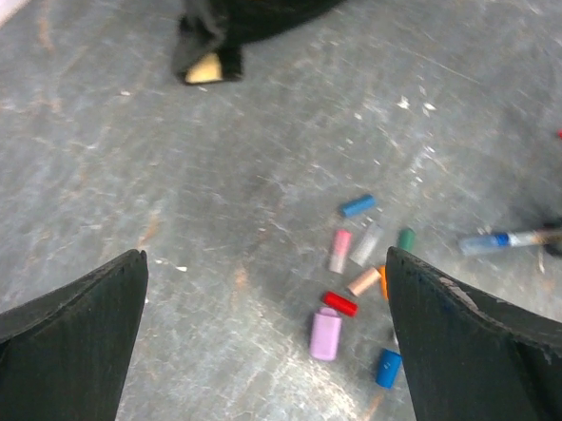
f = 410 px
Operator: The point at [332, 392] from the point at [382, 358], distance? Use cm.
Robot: around 6 centimeters
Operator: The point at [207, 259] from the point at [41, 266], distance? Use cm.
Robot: around 17 centimeters
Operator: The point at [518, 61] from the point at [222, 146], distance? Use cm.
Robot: around 30 centimeters
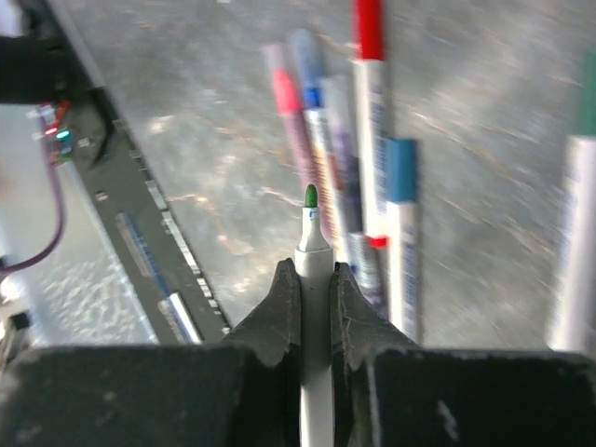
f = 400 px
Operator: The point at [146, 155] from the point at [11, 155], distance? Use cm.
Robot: around 36 centimeters
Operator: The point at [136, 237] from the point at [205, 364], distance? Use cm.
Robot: around 38 centimeters
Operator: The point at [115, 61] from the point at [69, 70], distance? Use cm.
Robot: around 7 centimeters
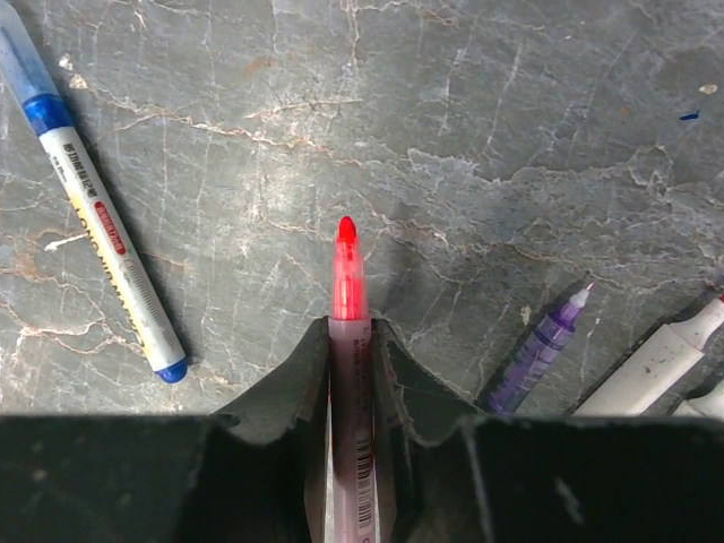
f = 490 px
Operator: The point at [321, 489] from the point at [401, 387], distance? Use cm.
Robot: around 3 centimeters
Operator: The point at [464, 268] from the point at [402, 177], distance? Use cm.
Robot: around 3 centimeters
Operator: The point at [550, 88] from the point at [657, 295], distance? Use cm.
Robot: around 7 centimeters
